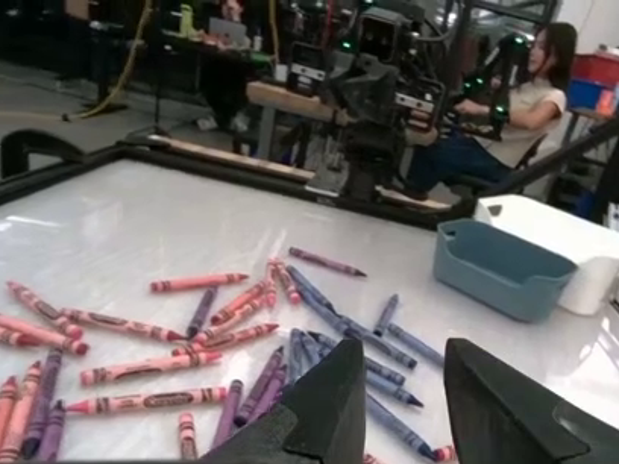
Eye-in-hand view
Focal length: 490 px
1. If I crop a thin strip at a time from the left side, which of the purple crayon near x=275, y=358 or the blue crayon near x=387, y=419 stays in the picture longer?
The blue crayon.
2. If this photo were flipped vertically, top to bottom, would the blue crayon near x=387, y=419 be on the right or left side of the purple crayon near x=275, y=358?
Right.
